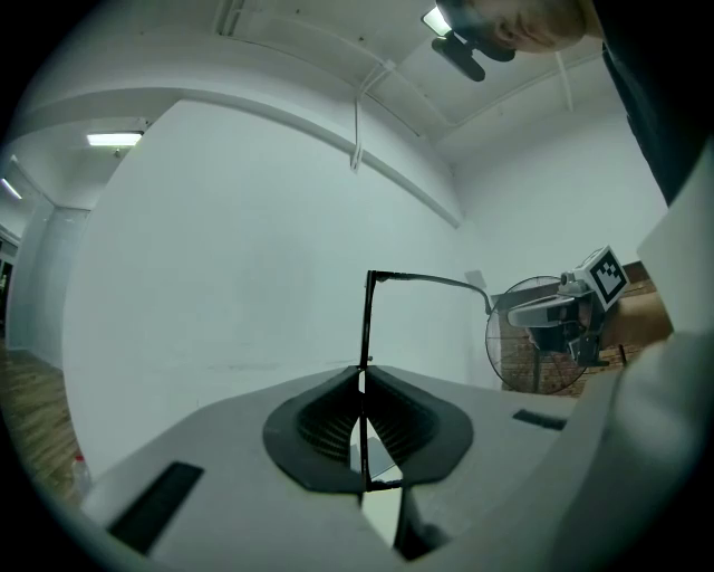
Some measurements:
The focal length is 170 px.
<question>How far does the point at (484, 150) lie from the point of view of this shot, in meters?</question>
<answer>Maybe 1.509 m.</answer>
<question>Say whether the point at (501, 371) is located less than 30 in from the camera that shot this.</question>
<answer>no</answer>
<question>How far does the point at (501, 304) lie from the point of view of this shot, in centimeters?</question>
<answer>136.9 cm.</answer>
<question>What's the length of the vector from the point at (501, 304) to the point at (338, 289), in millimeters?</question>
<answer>I'd say 1656 mm.</answer>
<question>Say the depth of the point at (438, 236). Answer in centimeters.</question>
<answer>About 128.1 cm from the camera.</answer>
